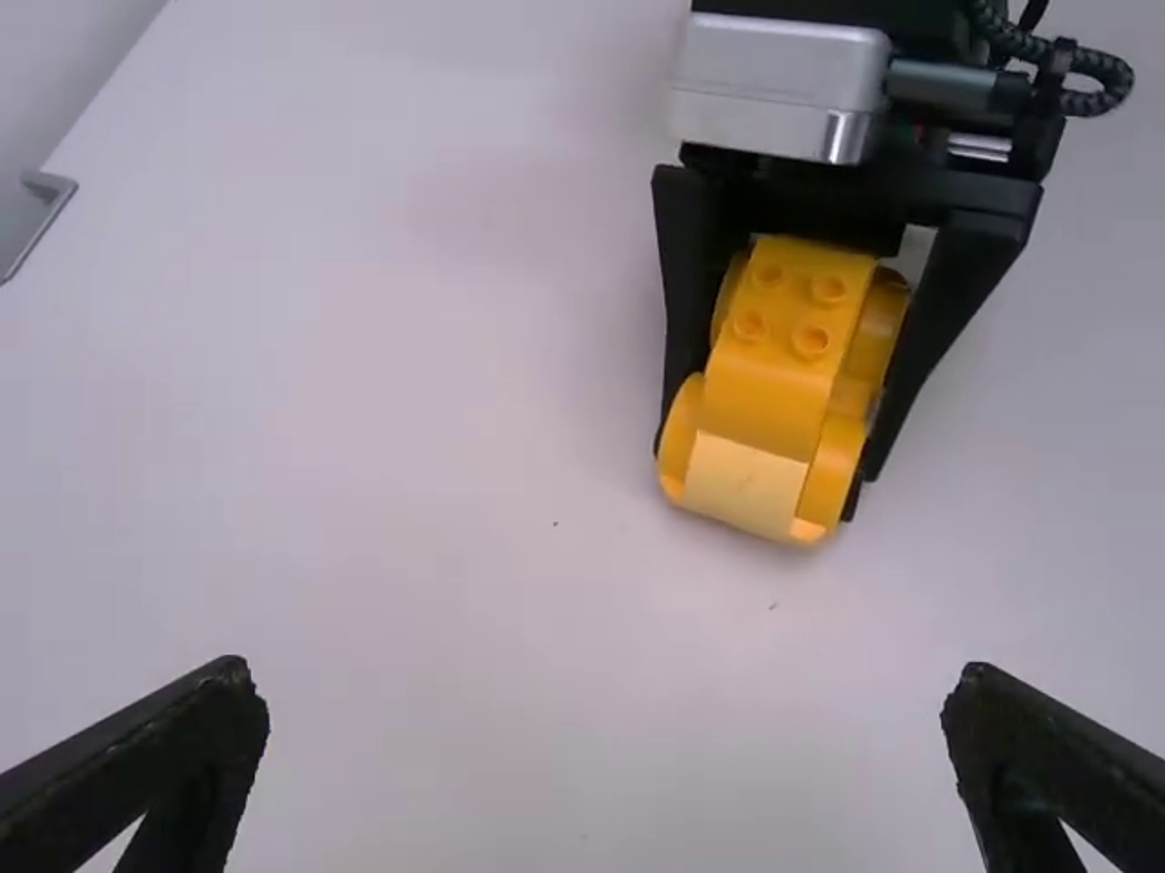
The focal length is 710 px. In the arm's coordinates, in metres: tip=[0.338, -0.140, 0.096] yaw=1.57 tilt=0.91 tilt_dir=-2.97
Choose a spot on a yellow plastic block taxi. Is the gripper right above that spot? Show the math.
Yellow plastic block taxi: pixel (774, 373)
Spot straight below the gripper: (697, 739)
Offset right in the picture ≈ 0.031 m
Offset up in the picture ≈ 0.086 m
Picture right, in the arm's axes = (cos(yaw), sin(yaw)) = (cos(1.57), sin(1.57)) = (0.001, 1.000)
Picture up, in the arm's axes = (-sin(yaw), cos(yaw)) = (-1.000, 0.001)
Move = offset right × picture right + offset up × picture up = 0.031 × (0.001, 1.000) + 0.086 × (-1.000, 0.001) = (-0.086, 0.031) m
New position = tip + move = (0.338, -0.140) + (-0.086, 0.031) = (0.252, -0.109) m
Distance to move = √((-0.086)² + 0.031²) = 0.091 m
Lined up (within 0.02 m)? 0.091 ≥ 0.02, so no
